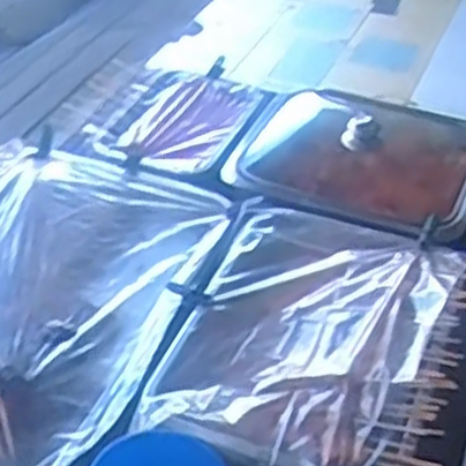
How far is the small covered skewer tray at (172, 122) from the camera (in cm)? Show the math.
Edges: (81, 131), (263, 92)
True size ≈ 28.5 cm
Apparent size = √((263 − 81)² + (131 − 92)²) = 186 px
Focal length ≈ 890 px
Distance from the camera = focal length × true size / apparent size = 890 × 28.5 / 186 = 136.4 cm
